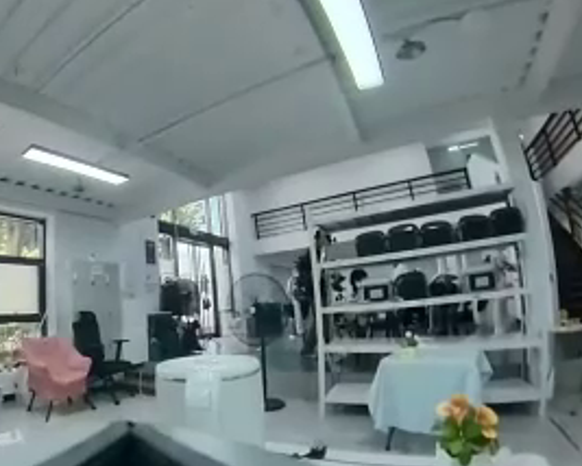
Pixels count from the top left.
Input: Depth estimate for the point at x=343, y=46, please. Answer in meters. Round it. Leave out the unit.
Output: 1.96
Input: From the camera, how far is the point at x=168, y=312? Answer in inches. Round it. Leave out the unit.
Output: 200
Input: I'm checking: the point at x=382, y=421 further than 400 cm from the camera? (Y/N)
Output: N
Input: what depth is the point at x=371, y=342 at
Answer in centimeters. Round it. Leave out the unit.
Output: 332
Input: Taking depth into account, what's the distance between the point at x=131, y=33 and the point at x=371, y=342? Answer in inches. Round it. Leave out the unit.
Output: 129
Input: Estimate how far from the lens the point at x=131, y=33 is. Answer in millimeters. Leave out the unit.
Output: 1786
